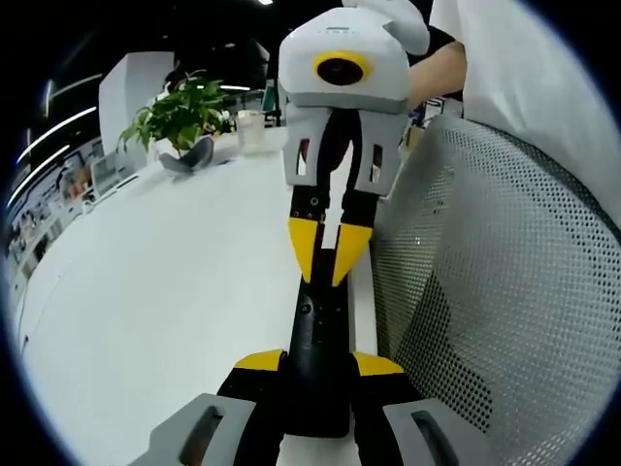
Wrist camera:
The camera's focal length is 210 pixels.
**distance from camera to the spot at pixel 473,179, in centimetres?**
13.2 cm.

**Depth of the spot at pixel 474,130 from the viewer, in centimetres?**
12.6 cm.

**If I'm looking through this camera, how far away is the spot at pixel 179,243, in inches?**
8.8 in.

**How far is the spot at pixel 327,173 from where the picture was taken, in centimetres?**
14.2 cm.

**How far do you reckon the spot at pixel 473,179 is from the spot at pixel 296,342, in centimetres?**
19.2 cm.

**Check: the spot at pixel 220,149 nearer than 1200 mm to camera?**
Yes.

